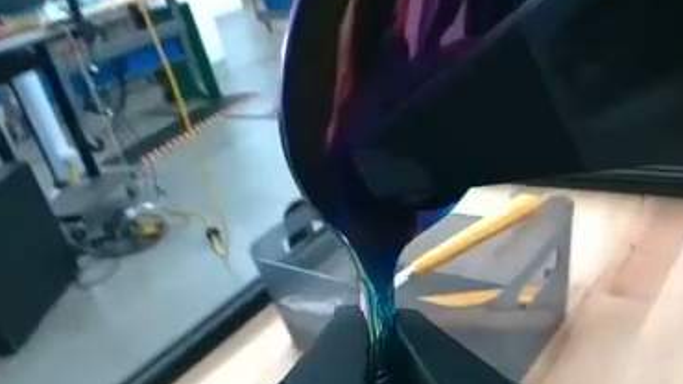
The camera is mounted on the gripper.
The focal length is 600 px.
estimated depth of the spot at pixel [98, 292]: 245 centimetres
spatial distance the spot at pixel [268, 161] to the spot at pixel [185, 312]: 148 centimetres
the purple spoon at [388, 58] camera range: 10 centimetres
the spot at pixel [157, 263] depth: 257 centimetres
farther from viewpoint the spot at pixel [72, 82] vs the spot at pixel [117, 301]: The spot at pixel [72, 82]
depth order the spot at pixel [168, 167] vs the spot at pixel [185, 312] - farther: The spot at pixel [168, 167]
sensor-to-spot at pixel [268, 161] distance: 348 centimetres
